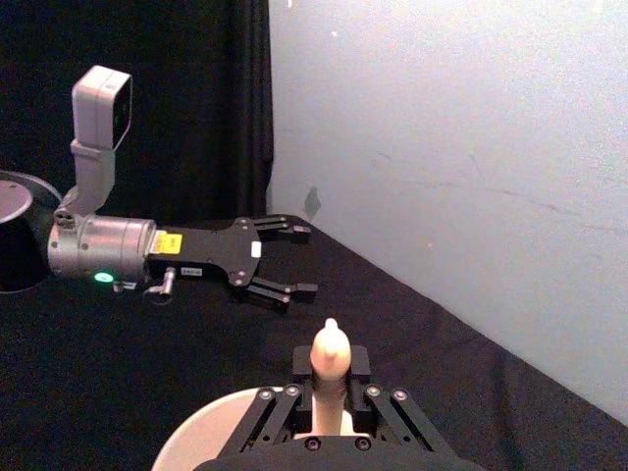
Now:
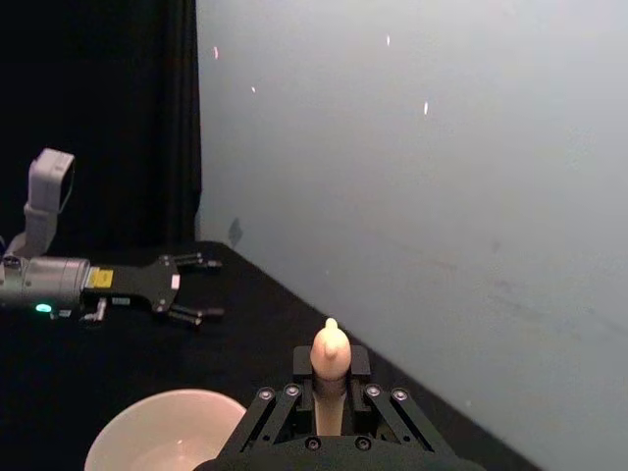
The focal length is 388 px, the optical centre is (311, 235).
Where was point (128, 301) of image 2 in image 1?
[199, 272]
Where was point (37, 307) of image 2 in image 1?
[97, 276]
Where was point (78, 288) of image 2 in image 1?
[141, 255]
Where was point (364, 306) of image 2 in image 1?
[482, 286]
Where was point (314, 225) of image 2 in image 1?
[412, 187]
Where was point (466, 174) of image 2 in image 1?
out of view
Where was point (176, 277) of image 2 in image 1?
[256, 244]
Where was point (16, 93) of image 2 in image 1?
[86, 60]
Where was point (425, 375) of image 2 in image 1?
[577, 378]
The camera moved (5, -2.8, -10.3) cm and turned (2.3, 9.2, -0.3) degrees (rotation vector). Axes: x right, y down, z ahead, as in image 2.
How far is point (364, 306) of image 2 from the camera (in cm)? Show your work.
Match in image 1: (482, 286)
Lens distortion: small
Without the rotation = (482, 286) rotated by (-2.3, -9.2, 0.3) degrees = (412, 299)
Shift in x = 412 − 364 = 48 px
Pixels from centre = 412 − 311 = 101 px
Depth = (focal length × move right − pixels from centre × move ahead) / shift = (388 × 5 − 101 × (-10.3)) / 48 = (1940 − (-1040.3)) / 48 = 2980.3 / 48 = 62.1 cm
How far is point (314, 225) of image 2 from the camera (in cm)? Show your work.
Match in image 1: (412, 187)
Lens distortion: small
Without the rotation = (412, 187) rotated by (-2.3, -9.2, 0.3) degrees = (348, 204)
Shift in x = 348 − 314 = 34 px
Pixels from centre = 348 − 311 = 37 px
Depth = (focal length × move right − pixels from centre × move ahead) / shift = (388 × 5 − 37 × (-10.3)) / 34 = (1940 − (-381.1)) / 34 = 2321.1 / 34 = 68.3 cm
